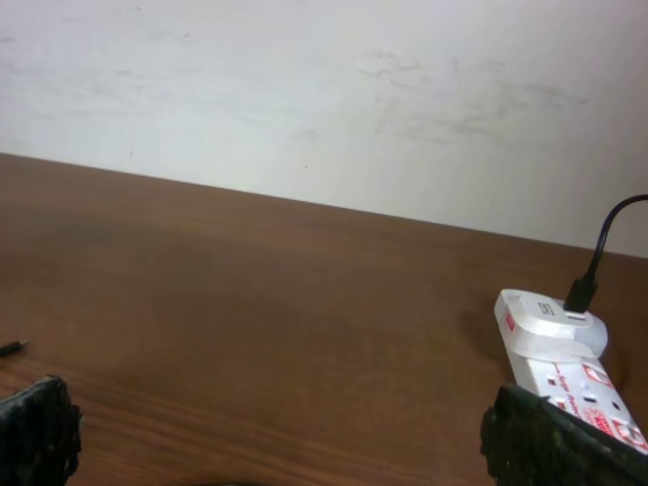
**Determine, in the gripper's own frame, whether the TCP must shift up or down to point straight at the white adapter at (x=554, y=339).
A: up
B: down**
B: down

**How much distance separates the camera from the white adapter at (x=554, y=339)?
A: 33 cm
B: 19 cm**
A: 33 cm

